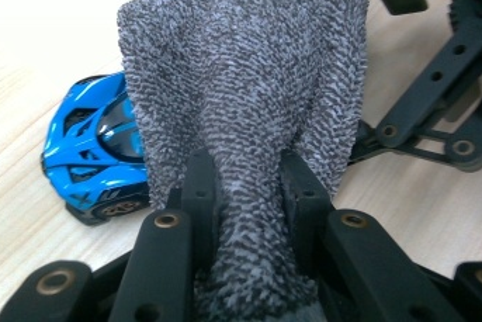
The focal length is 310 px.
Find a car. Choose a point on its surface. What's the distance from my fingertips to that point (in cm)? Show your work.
Where the fingertips would meet: pixel (238, 173), depth ~ 11.4 cm
Car: pixel (93, 152), depth ~ 13.8 cm
Ahead = object depth - fingertip depth = 13.8 - 11.4 = 2.4 cm
Right of the fingertips ~ -6.4 cm
Down from the fingertips ~ -0.8 cm
Straight-line distance = sqrt(ahead**2 + right**2 + down**2) = sqrt(2.4**2 + (-6.4)**2 + (-0.8)**2) = 6.9 cm
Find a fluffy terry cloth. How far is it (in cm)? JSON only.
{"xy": [243, 52], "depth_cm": 9.7}
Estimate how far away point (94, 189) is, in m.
0.130
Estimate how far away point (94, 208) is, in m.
0.131
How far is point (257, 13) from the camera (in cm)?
10.2
